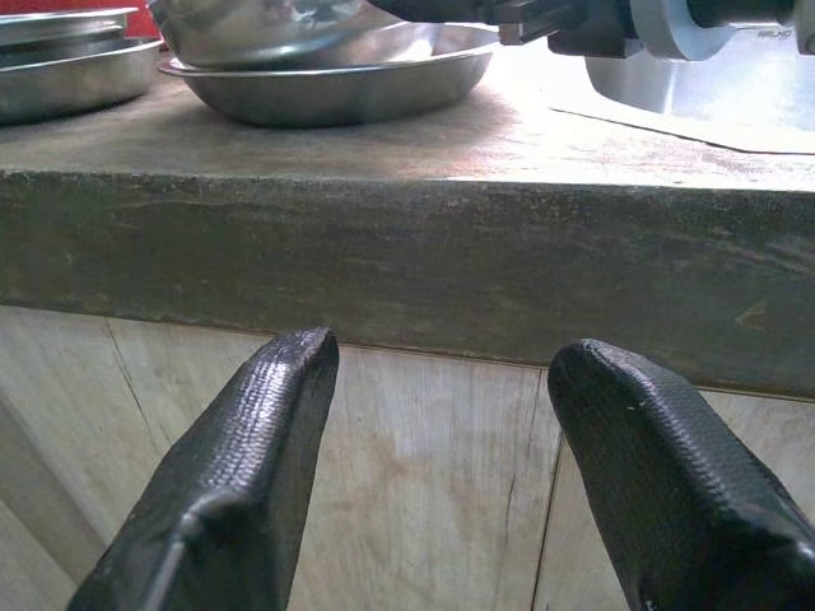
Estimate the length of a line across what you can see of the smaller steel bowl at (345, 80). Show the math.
True span ≈ 14.1 cm
Opposite edges: (202, 99), (488, 63)
Span in pixels = √((488 - 202)² + (99 - 63)²) = 288 px
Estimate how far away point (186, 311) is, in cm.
24.1
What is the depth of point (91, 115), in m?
0.310
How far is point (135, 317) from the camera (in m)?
0.254
